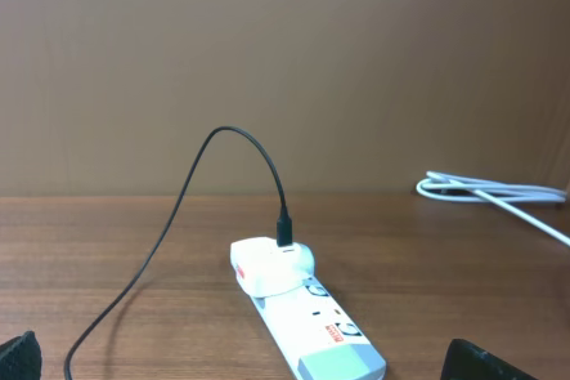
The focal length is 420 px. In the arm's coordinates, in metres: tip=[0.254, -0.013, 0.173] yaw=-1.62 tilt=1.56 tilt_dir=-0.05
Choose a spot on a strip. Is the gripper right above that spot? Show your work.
Strip: pixel (317, 332)
Where the gripper would land: below the picture
Error right in the picture ≈ 0.061 m
Error up in the picture ≈ 0.182 m
Picture right, in the arm's axes = (cos(yaw), sin(yaw)) = (cos(-1.62), sin(-1.62)) = (-0.049, -0.999)
Picture up, in the arm's axes = (-sin(yaw), cos(yaw)) = (0.999, -0.049)
Move = error right × picture right + error up × picture up = 0.061 × (-0.049, -0.999) + 0.182 × (0.999, -0.049) = (0.179, -0.070) m
New position = tip + move = (0.254, -0.013) + (0.179, -0.070) = (0.433, -0.083) m
Length of the move = √(0.179² + (-0.070)²) = 0.192 m
Lined up (within 0.02 m)? 0.192 ≥ 0.02, so no
